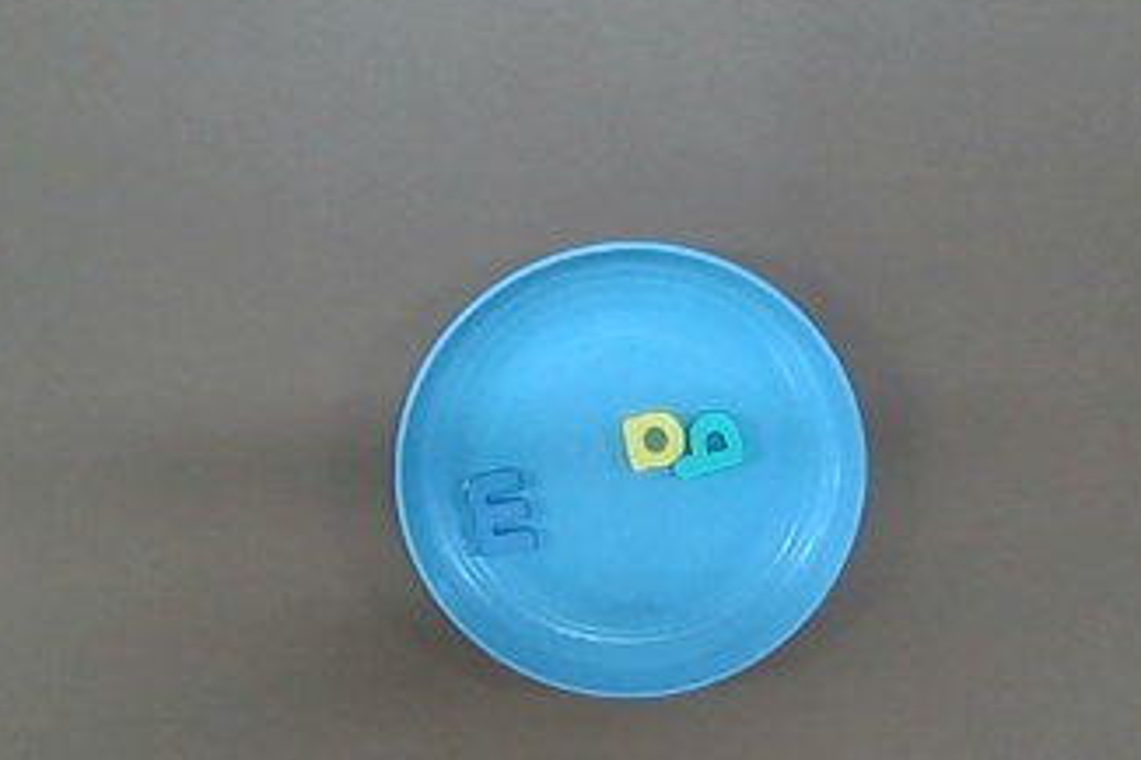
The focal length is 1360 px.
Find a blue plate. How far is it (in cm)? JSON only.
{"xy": [631, 457], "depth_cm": 58.5}
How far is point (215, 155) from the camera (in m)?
0.563
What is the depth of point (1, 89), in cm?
55.5
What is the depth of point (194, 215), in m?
0.568
